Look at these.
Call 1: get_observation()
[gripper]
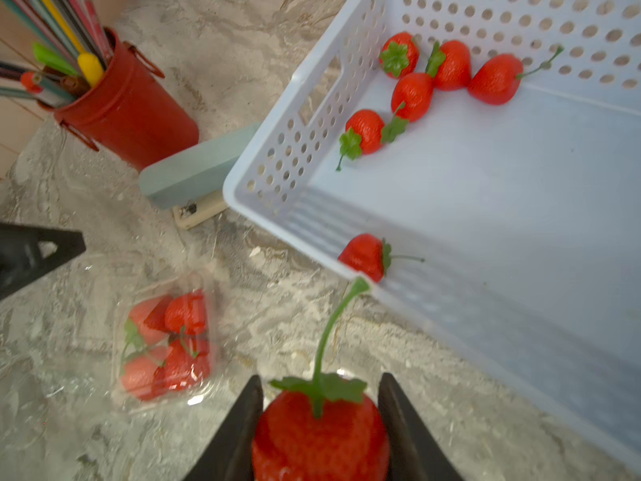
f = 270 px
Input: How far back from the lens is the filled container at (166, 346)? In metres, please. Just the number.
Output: 0.238
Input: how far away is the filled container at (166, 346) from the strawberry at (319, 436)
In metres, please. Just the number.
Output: 0.218
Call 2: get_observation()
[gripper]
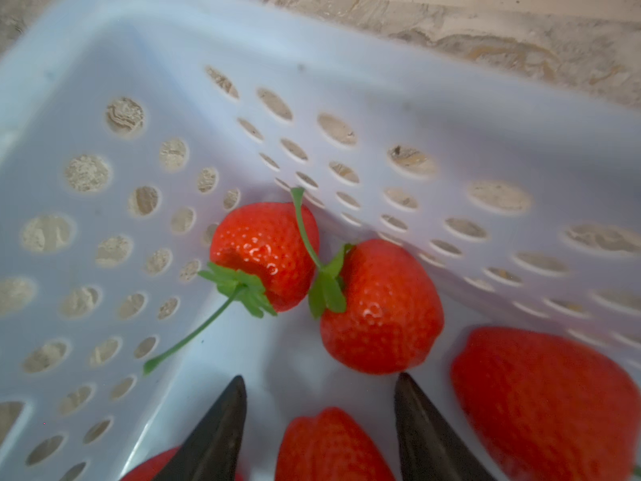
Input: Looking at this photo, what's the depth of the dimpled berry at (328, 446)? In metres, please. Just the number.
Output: 0.082
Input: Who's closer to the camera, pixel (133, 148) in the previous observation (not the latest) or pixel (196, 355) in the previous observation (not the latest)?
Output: pixel (196, 355) in the previous observation (not the latest)
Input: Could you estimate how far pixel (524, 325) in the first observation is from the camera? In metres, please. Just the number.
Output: 0.200
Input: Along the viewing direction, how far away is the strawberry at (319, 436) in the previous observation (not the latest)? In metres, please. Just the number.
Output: 0.071
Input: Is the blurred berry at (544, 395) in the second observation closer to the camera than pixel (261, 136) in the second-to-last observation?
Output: yes
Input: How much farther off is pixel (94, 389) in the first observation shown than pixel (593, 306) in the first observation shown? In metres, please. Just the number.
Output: 0.088
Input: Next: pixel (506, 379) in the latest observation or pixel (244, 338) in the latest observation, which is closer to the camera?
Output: pixel (506, 379) in the latest observation
